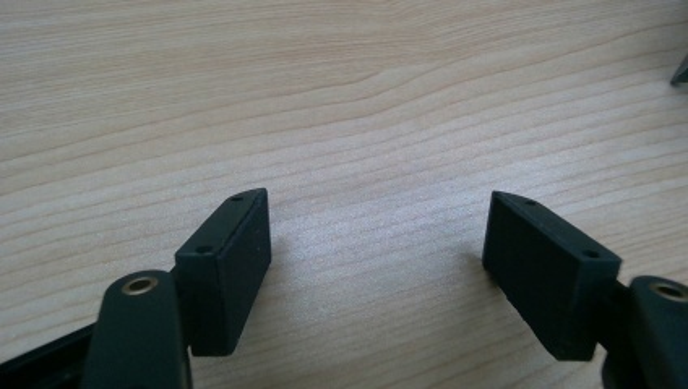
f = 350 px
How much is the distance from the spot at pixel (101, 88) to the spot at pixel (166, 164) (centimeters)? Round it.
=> About 5 centimeters apart.
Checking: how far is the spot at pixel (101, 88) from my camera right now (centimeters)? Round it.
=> The depth is 14 centimeters.
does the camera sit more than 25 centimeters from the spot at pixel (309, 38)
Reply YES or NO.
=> NO
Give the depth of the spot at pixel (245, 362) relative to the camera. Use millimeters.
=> 97 millimeters or so.
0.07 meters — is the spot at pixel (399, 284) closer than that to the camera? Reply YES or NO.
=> NO
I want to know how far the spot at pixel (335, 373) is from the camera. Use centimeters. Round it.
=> Estimated at 10 centimeters.
